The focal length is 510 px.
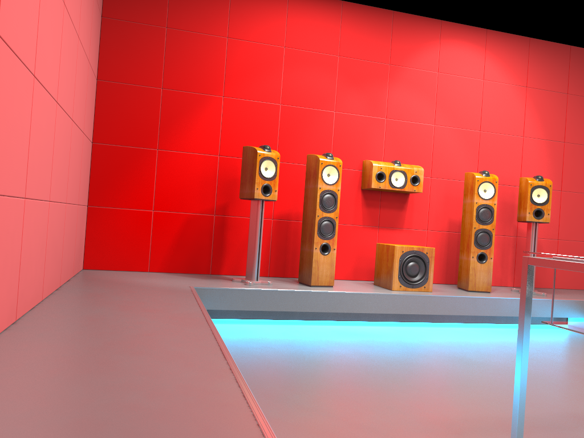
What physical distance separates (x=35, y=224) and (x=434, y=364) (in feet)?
7.09

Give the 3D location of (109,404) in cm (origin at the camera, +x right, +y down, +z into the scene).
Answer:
(-45, 46, 124)

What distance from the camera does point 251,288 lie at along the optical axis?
3.53 metres

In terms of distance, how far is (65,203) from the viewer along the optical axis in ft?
9.88

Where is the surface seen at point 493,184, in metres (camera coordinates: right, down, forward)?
(1.73, -0.30, 4.33)

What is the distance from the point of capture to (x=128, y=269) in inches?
160

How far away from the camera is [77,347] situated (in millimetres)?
1731

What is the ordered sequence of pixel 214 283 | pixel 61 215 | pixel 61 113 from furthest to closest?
pixel 214 283 → pixel 61 215 → pixel 61 113

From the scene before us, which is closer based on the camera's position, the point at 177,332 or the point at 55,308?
the point at 177,332

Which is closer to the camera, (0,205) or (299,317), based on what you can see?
(0,205)

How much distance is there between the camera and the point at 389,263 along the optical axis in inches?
161

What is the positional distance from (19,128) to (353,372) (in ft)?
6.07

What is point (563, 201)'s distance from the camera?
5.18m

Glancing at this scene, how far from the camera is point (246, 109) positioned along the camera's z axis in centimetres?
430

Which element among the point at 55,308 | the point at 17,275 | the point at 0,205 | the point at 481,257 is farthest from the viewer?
the point at 481,257

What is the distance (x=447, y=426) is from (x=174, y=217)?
285 cm

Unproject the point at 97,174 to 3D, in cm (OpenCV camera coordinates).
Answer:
(-154, -35, 400)

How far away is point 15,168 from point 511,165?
4.49 m

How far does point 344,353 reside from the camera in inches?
114

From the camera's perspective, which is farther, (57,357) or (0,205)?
(0,205)

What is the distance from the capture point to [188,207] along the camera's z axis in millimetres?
4185

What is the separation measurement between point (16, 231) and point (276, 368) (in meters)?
1.33

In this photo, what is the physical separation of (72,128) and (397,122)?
2840mm
